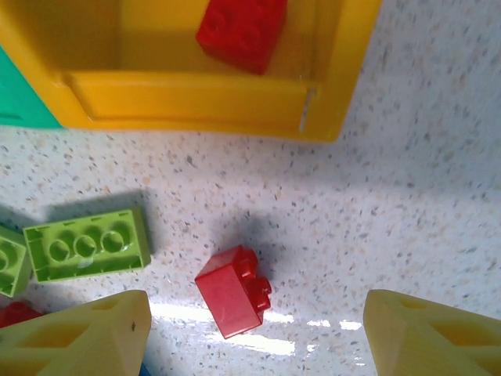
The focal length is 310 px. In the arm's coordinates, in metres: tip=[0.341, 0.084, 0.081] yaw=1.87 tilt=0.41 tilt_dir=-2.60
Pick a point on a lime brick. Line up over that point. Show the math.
Lime brick: at (87, 245)
Spot straight below the gripper: (268, 247)
Gap right in the image ~ -0.099 m
Gap up in the image ~ 0.001 m
Image right, in the arm's axes = (cos(yaw), sin(yaw)) = (cos(1.87), sin(1.87)) = (-0.295, 0.956)
Image up, in the arm's axes = (-sin(yaw), cos(yaw)) = (-0.956, -0.295)
Move = gap right * image right + gap up * image up = -0.099 * (-0.295, 0.956) + 0.001 * (-0.956, -0.295) = (0.028, -0.095) m
Target = tip + move = (0.341, 0.084) + (0.028, -0.095) = (0.369, -0.011) m
Length of the move = sqrt(0.028**2 + (-0.095)**2) = 0.099 m
Lined up before the move (within 0.02 m)? 0.099 >= 0.02, so no
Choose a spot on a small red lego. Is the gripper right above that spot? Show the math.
Small red lego: at (233, 292)
Spot straight below the gripper: (268, 247)
Gap right in the image ~ -0.014 m
Gap up in the image ~ -0.012 m
Image right, in the arm's axes = (cos(yaw), sin(yaw)) = (cos(1.87), sin(1.87)) = (-0.295, 0.956)
Image up, in the arm's axes = (-sin(yaw), cos(yaw)) = (-0.956, -0.295)
Move = gap right * image right + gap up * image up = -0.014 * (-0.295, 0.956) + (-0.012) * (-0.956, -0.295) = (0.016, -0.010) m
Target = tip + move = (0.341, 0.084) + (0.016, -0.010) = (0.357, 0.074) m
Length of the move = sqrt(0.016**2 + (-0.010)**2) = 0.019 m
Lined up (within 0.02 m)? 0.019 < 0.02, so yes
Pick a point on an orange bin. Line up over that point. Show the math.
Orange bin: at (196, 97)
Spot straight below the gripper: (268, 247)
Gap right in the image ~ -0.025 m
Gap up in the image ~ 0.069 m
Image right, in the arm's axes = (cos(yaw), sin(yaw)) = (cos(1.87), sin(1.87)) = (-0.295, 0.956)
Image up, in the arm's axes = (-sin(yaw), cos(yaw)) = (-0.956, -0.295)
Move = gap right * image right + gap up * image up = -0.025 * (-0.295, 0.956) + 0.069 * (-0.956, -0.295) = (-0.059, -0.044) m
Target = tip + move = (0.341, 0.084) + (-0.059, -0.044) = (0.282, 0.040) m
Length of the move = sqrt((-0.059)**2 + (-0.044)**2) = 0.074 m
Lined up before the move (within 0.02 m)? 0.074 >= 0.02, so no
